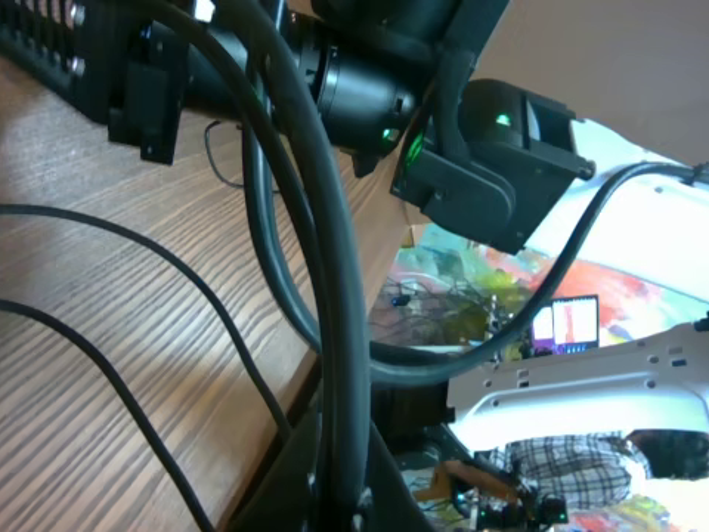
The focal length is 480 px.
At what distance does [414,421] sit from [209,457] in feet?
0.56

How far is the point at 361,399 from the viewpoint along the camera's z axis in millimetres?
70

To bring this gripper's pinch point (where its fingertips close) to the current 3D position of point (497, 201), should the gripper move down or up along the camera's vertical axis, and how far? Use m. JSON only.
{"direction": "up", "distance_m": 0.063}

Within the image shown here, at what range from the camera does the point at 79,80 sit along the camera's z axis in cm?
19.0

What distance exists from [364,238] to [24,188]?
0.50 metres

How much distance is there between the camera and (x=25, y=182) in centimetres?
23.3

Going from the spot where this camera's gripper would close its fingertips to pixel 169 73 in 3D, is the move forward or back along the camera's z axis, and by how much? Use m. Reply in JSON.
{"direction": "forward", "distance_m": 0.079}

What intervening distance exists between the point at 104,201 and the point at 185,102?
11.5 centimetres

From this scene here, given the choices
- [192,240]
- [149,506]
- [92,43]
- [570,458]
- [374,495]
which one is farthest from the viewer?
[570,458]

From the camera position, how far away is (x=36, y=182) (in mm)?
238

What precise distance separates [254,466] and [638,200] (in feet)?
1.14

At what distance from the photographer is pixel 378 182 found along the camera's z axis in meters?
0.77

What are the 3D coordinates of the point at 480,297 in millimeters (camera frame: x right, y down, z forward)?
(633, 159, 2429)

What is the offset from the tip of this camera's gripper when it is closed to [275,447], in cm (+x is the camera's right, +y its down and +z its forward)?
(-6.9, 13.3, 34.4)

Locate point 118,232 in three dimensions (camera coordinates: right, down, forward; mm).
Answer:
(-142, -20, 285)

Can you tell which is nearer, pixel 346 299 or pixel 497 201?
pixel 346 299

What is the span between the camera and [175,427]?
32.0 cm

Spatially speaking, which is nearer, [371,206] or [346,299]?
[346,299]

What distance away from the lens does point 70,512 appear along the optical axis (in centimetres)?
24.5

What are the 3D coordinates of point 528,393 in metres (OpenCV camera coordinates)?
(0.134, 0.099, 0.374)

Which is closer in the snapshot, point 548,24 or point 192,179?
point 192,179

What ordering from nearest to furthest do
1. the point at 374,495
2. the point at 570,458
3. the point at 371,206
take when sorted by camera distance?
the point at 374,495, the point at 371,206, the point at 570,458

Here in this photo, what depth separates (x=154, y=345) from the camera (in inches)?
12.09

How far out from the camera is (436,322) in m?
2.52

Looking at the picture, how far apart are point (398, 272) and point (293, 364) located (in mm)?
2125

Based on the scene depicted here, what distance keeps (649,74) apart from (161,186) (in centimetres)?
73.9

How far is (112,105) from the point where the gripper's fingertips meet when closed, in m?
0.17
